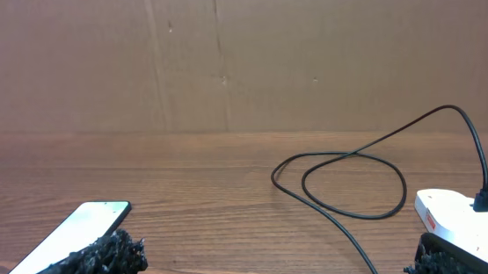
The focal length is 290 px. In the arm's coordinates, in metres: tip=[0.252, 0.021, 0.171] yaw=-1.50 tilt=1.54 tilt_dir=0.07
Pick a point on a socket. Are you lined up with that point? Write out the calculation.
Socket: at (462, 222)
Where the gripper would land if lowered vertically: below the image
Gap right in the image ~ 0.176 m
Gap up in the image ~ 0.147 m
Image right, in the arm's axes = (cos(yaw), sin(yaw)) = (cos(-1.50), sin(-1.50)) = (0.071, -0.997)
Image up, in the arm's axes = (-sin(yaw), cos(yaw)) = (0.997, 0.071)
Move = gap right * image right + gap up * image up = 0.176 * (0.071, -0.997) + 0.147 * (0.997, 0.071) = (0.159, -0.165) m
Target = tip + move = (0.252, 0.021) + (0.159, -0.165) = (0.411, -0.144) m
Distance to move = sqrt(0.159**2 + (-0.165)**2) = 0.229 m
Lined up (within 0.02 m)? 0.229 >= 0.02, so no
